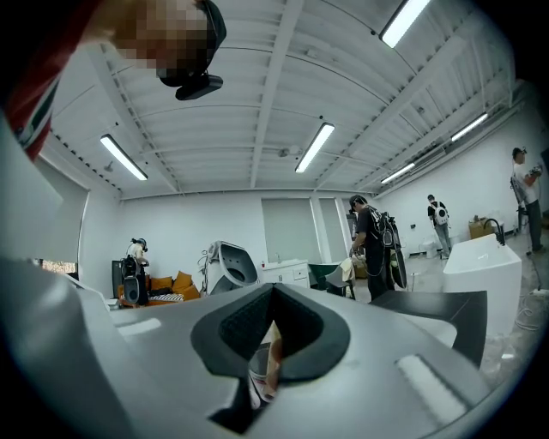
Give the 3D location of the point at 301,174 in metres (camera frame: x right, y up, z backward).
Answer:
(0.680, 1.129, -3.107)

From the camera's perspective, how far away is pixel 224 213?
293.3 cm

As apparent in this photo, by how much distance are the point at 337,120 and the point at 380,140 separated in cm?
122.8

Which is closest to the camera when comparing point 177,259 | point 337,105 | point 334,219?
point 337,105

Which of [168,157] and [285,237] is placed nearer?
[168,157]

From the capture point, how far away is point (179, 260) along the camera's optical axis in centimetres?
244.9

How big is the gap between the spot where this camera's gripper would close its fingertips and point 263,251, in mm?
2903

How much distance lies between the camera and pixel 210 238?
2.72 meters

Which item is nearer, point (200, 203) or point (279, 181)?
point (200, 203)

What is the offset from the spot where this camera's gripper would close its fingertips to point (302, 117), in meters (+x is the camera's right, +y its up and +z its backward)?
(0.415, 1.533, -1.475)

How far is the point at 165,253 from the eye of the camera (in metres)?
2.39

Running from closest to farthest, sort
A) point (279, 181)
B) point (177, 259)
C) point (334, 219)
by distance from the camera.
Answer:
point (177, 259)
point (279, 181)
point (334, 219)

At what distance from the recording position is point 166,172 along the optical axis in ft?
6.83

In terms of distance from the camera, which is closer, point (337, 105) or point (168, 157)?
point (337, 105)

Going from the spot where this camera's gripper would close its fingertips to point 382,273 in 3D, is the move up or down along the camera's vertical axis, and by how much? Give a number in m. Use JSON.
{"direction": "down", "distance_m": 0.496}

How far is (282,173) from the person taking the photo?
117.33 inches

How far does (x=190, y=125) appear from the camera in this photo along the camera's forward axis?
1385 mm

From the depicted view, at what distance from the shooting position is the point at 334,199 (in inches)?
155.31

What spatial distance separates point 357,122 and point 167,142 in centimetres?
306.6

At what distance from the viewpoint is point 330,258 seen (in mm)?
3280

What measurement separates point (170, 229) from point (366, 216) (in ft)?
11.99

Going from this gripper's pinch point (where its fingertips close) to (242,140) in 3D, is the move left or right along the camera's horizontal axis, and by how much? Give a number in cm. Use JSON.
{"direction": "left", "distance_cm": 50.8}

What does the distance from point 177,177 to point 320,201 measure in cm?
381.4

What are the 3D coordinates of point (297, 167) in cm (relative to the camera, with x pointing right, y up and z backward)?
(42.6, 96.9, -230.0)

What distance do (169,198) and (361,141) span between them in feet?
14.33

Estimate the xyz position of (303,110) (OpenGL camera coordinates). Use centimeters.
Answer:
(39.7, 150.6, -144.9)

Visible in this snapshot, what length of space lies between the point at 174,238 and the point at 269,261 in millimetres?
2281
